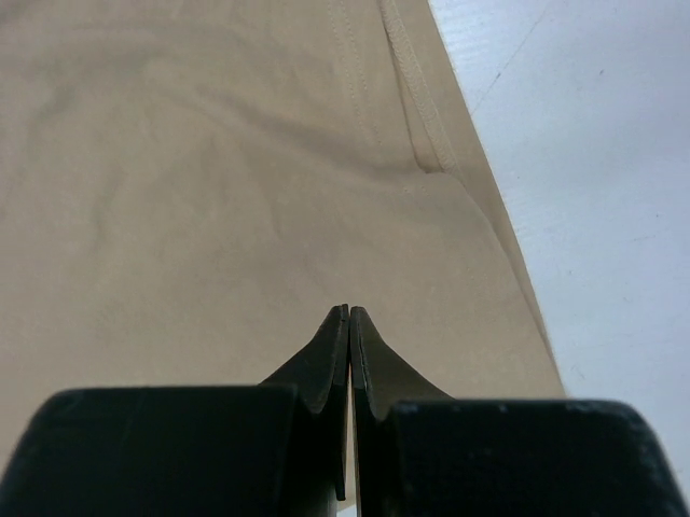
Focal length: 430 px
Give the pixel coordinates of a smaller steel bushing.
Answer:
I don't see any smaller steel bushing in this image.
